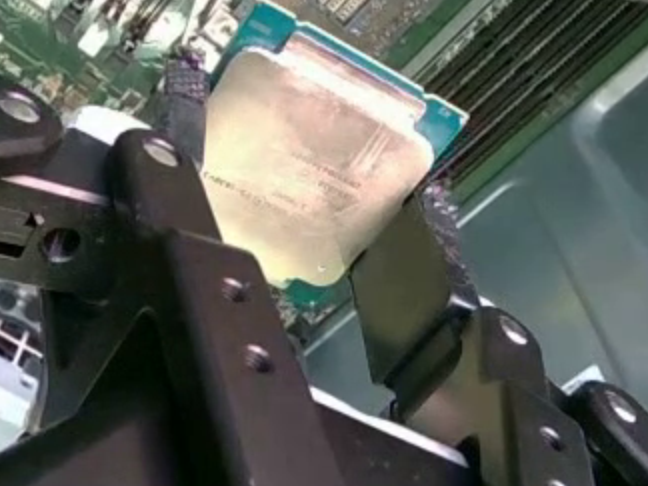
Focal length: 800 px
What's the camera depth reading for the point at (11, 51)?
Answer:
~267 mm
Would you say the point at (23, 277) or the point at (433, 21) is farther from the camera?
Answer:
The point at (433, 21)
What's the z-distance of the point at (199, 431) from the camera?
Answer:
~71 mm
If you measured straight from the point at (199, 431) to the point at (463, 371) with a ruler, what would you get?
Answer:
~57 mm
